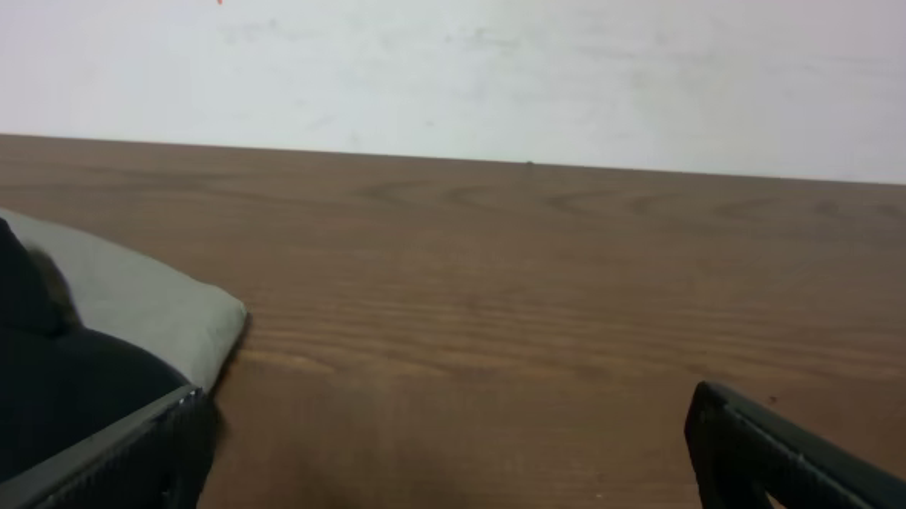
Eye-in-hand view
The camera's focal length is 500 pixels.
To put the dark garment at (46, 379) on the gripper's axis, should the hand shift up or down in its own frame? down
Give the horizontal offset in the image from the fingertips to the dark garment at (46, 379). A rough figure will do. 155 mm left
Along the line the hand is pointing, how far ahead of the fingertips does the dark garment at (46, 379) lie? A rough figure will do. 78 mm
